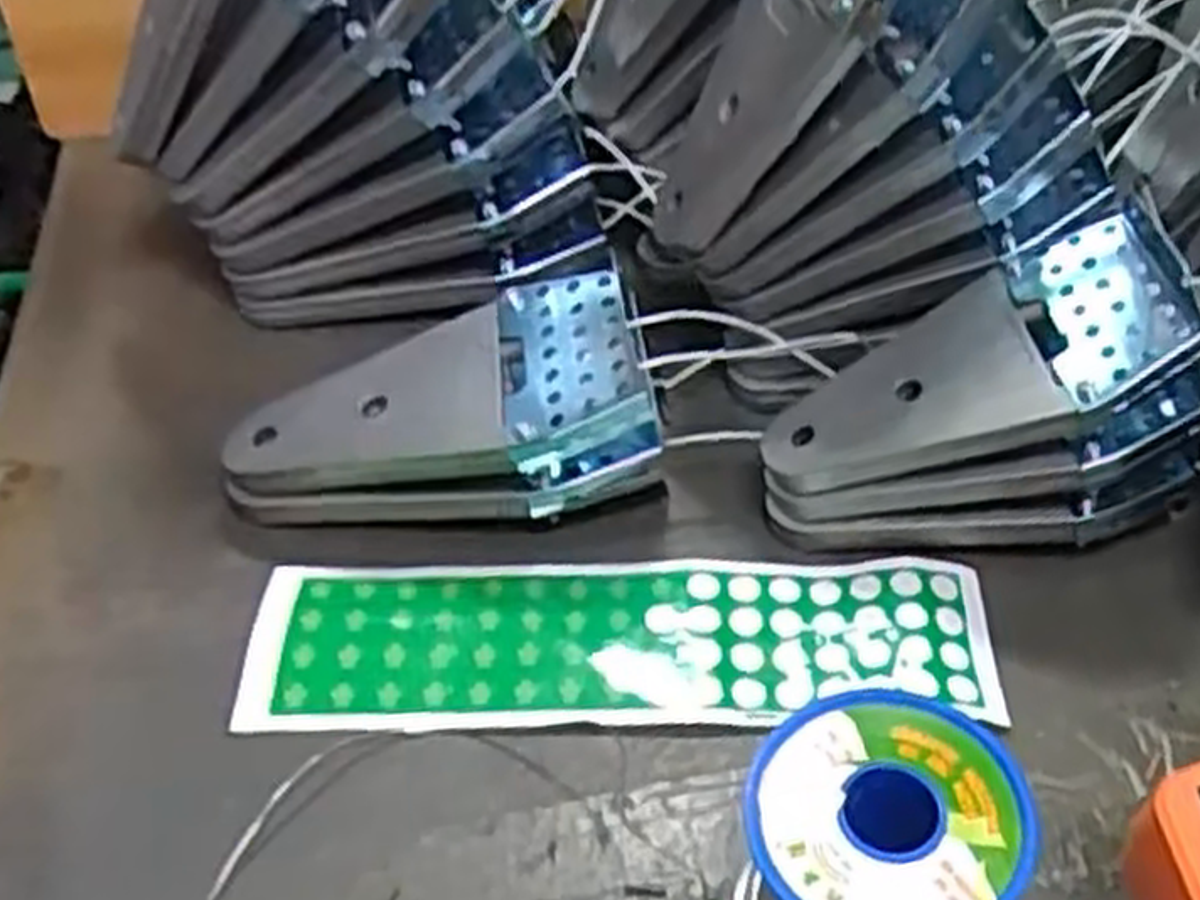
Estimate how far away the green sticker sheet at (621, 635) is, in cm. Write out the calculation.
Edge pixels: (244, 650), (989, 640)
Real span ≈ 22.7 cm
Span in the image = sqrt((989 - 244)^2 + (650 - 640)^2) = 745 px
Focal length ≈ 1340 px
Depth = focal length * real span / span in the image = 1340 * 22.7 / 745 = 40.8 cm
